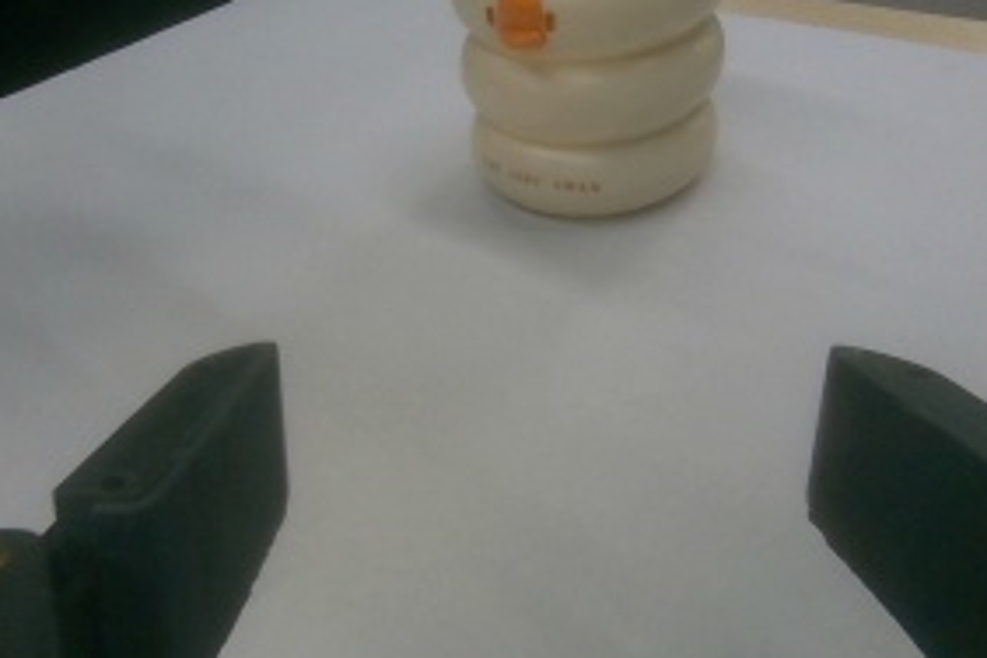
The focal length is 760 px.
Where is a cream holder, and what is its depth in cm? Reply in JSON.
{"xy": [596, 47], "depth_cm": 25.5}
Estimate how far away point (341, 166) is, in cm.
36.4
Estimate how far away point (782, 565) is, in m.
0.188
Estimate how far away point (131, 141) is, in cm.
41.2
